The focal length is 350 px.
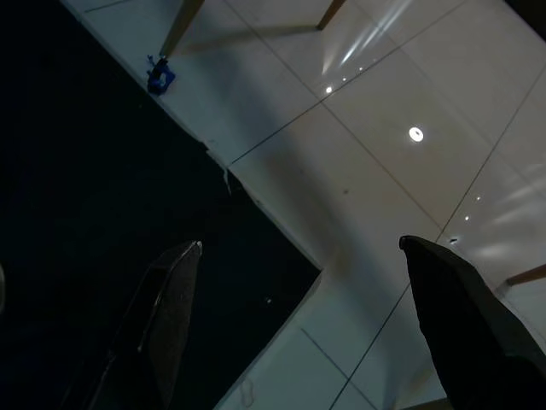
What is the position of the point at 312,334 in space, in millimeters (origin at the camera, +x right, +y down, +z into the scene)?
(94, 318, 814)

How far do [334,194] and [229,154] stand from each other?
33.5 centimetres

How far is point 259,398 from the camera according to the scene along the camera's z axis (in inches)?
27.96

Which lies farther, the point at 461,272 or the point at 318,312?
the point at 318,312

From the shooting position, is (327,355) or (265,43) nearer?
(327,355)

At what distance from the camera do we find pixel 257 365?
2.422 ft

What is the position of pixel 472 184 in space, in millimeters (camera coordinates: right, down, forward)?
(744, -56, 1282)

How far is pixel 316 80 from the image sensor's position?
1.281 meters

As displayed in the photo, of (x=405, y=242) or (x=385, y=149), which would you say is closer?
(x=405, y=242)

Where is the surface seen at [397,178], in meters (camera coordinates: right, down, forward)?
(0.424, -0.074, 1.168)

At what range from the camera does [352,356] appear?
825mm

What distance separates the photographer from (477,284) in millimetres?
80

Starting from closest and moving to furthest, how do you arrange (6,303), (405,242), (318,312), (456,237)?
(405,242)
(6,303)
(318,312)
(456,237)

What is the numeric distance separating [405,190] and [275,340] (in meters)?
0.672

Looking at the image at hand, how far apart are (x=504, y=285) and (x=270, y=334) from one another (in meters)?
0.796

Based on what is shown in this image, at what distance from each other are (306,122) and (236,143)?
0.280m

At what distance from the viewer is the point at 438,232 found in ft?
3.628

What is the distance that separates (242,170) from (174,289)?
892 mm

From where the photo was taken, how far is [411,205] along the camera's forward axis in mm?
1126

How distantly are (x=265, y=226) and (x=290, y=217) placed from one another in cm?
8.1

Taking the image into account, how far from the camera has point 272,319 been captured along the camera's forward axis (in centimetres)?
80.1

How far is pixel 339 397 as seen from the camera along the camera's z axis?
77.2 cm

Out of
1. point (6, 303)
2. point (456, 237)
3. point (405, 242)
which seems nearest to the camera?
point (405, 242)
